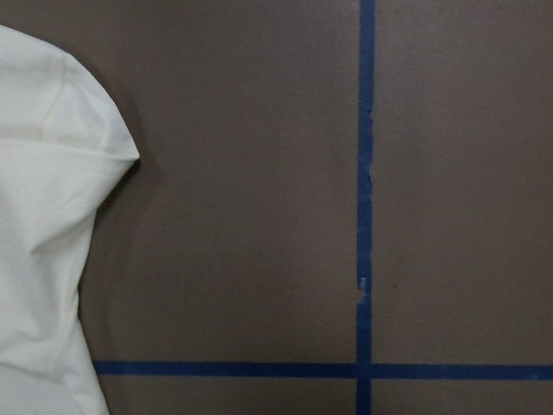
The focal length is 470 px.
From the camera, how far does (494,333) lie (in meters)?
0.30

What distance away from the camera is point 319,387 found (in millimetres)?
312

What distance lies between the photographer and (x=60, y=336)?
323 millimetres

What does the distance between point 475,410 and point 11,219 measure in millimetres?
341

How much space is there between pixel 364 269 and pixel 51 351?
219 mm

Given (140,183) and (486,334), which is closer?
(486,334)

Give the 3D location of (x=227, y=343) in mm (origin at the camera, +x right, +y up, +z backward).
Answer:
(-33, -93, -318)

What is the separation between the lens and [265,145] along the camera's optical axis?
32.0cm

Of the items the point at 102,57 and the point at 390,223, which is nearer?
the point at 390,223

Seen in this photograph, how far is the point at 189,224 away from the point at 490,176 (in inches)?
8.11

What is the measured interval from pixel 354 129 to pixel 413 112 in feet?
0.13

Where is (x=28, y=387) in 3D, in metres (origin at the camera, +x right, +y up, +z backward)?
(-0.171, -0.124, -0.328)

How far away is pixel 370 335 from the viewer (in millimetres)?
309

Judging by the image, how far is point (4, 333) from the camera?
33.1 centimetres

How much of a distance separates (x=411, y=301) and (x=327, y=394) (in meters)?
0.08

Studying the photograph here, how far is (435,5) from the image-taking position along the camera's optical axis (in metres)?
0.31

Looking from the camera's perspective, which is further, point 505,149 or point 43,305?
point 43,305

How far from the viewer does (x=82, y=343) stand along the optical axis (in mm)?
320

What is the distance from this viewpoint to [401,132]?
31.1 centimetres

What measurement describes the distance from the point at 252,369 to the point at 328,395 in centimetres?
5.4

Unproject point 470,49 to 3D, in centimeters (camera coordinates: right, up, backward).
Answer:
(13.0, 10.5, -30.8)
